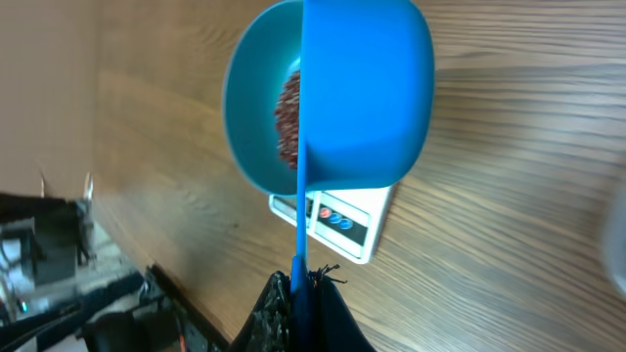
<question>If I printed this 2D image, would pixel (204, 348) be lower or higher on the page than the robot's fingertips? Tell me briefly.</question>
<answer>In the 2D image, pixel (204, 348) appears lower than the robot's fingertips.</answer>
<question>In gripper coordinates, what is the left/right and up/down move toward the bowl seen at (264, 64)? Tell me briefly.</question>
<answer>Shift 5.0 centimetres left and 3.9 centimetres up.</answer>
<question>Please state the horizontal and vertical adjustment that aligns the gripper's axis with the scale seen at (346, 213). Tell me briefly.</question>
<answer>Go 3.7 centimetres right and 10.6 centimetres down.</answer>
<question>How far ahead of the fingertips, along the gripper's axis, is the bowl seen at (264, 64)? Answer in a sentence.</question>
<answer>The approach depth from the fingertips to the bowl seen at (264, 64) is about 27.7 centimetres.</answer>
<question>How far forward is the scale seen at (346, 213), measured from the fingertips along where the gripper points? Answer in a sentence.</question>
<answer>Only counting the approach direction, the scale seen at (346, 213) is forward of the fingertip plane by 21.8 centimetres.</answer>
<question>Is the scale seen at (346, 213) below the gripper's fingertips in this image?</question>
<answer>No.</answer>
